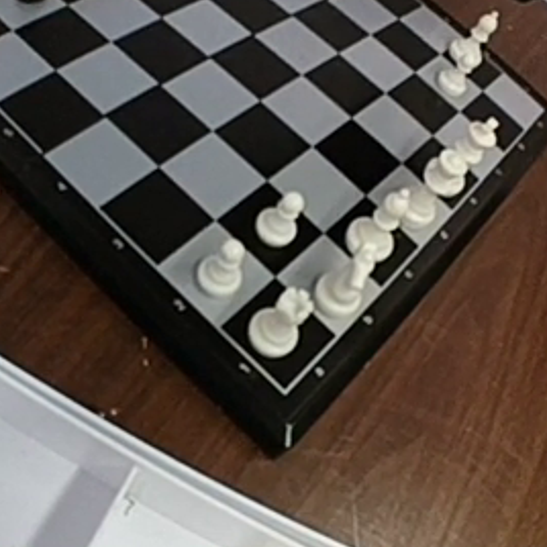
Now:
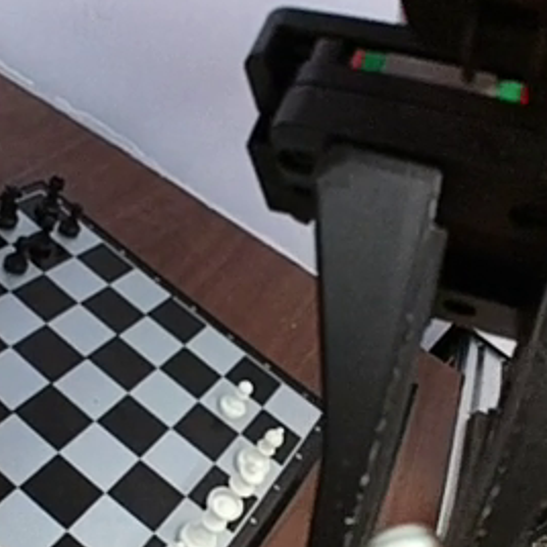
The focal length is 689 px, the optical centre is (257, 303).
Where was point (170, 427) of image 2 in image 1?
[384, 92]
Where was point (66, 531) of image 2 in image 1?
[266, 181]
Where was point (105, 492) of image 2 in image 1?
[311, 146]
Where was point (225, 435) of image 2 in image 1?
[444, 110]
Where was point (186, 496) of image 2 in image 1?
[402, 163]
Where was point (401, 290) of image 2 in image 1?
moved
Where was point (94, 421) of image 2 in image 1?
[301, 75]
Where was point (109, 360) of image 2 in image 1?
[317, 20]
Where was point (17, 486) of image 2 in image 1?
[211, 130]
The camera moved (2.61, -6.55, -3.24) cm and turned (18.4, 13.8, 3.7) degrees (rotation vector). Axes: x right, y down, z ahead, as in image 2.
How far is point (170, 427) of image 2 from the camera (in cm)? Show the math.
Same point in image 1: (384, 92)
Lens distortion: too large to triangulate
Depth by eye: about 37.9 cm
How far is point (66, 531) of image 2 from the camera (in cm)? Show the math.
Same point in image 1: (266, 181)
Lens distortion: too large to triangulate
Depth by eye: about 30.2 cm
